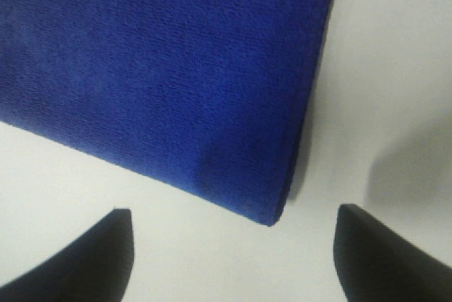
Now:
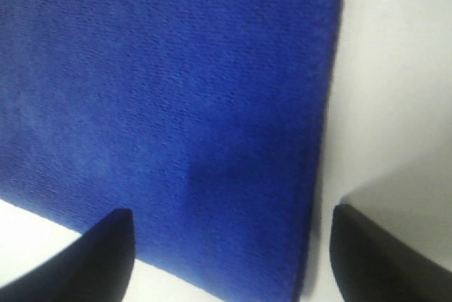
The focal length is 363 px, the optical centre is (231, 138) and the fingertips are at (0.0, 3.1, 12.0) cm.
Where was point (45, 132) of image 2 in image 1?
[39, 49]
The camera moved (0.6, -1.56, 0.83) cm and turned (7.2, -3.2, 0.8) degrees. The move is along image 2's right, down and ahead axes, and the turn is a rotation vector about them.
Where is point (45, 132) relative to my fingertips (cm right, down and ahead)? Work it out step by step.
Match in image 1: (39, 49)
Lens distortion: small
Corrected for the turn = (39, 49) rotated by (-7.2, 3.2, -0.8) degrees = (67, 100)
Parallax in y = 100 − 132 = -32 px
Pixels from centre = 100 − 138 = -38 px
Depth = (focal length × move down − pixels from centre × move ahead) ÷ parallax = (363 × (-1.56) − (-38) × 0.83) ÷ (-32) = (-566.28 − (-31.54)) ÷ (-32) = -534.74 ÷ (-32) = 16.7 cm
Right of the camera = (x − centre x) × depth ÷ focal length = (45 − 231) × 16.7 ÷ 363 = -8.6 cm
Down from the camera = (y − centre y) × depth ÷ focal length = (132 − 138) × 16.7 ÷ 363 = -0.3 cm
Offset = (right, down, depth) − fingertips = (-8.6, -0.3, 16.7) − (0.0, 3.1, 12.0) = (-8.6, -3.4, 4.7) cm
Between the fingers? no
